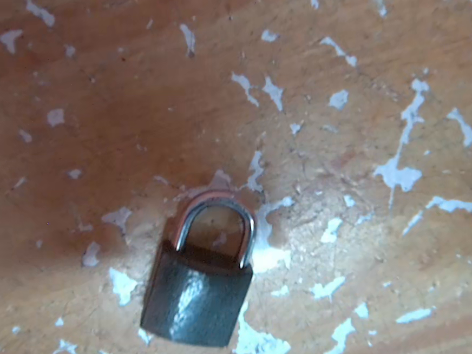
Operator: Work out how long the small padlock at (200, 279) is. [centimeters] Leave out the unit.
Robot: 5.0
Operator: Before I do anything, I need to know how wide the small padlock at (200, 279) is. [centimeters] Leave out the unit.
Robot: 3.2
